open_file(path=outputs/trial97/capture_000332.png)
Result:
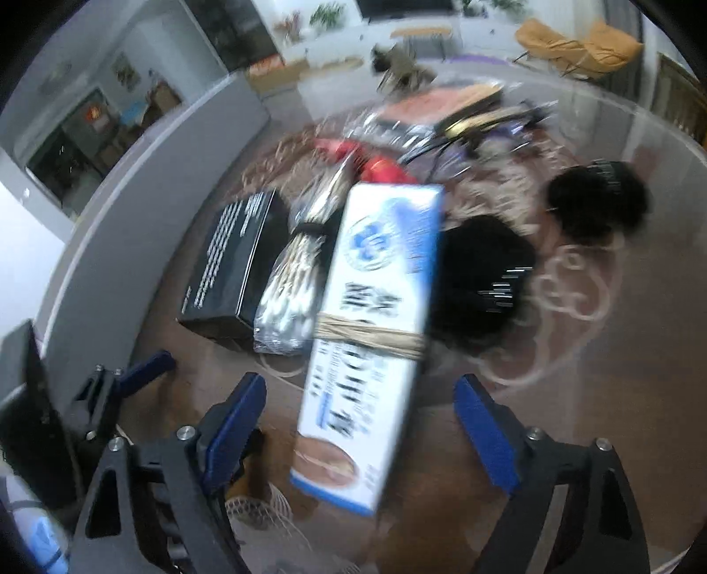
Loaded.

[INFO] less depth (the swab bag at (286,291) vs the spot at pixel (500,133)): swab bag at (286,291)
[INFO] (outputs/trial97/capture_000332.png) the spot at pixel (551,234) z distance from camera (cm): 14.1
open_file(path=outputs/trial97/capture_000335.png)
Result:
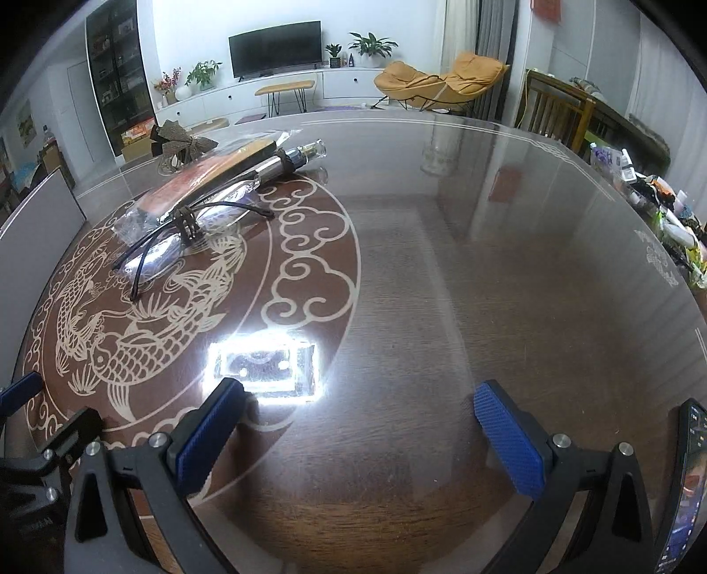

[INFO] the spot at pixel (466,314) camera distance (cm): 13.8
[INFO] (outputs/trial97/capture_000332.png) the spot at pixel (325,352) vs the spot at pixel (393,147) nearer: spot at pixel (325,352)
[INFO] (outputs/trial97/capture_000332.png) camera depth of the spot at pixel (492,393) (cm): 11.6
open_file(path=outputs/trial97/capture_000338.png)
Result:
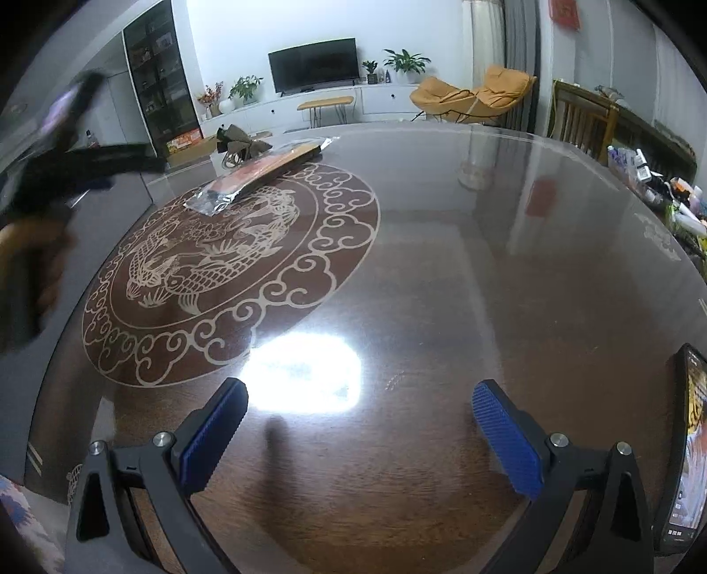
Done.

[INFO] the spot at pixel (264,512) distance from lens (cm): 9.0
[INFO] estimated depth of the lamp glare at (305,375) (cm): 13.5
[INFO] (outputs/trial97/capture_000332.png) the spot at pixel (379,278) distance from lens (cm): 10.6
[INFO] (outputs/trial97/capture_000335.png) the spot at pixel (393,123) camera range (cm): 32.8
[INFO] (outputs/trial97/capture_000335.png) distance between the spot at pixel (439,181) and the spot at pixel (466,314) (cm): 14.3
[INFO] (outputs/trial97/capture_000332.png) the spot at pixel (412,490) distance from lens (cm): 10.6
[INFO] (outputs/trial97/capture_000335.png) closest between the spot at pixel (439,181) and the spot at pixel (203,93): spot at pixel (439,181)
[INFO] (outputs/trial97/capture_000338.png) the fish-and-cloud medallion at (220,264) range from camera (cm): 20.4
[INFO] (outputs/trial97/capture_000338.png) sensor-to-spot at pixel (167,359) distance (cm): 14.7
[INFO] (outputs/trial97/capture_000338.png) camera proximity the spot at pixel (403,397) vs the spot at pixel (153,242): spot at pixel (403,397)
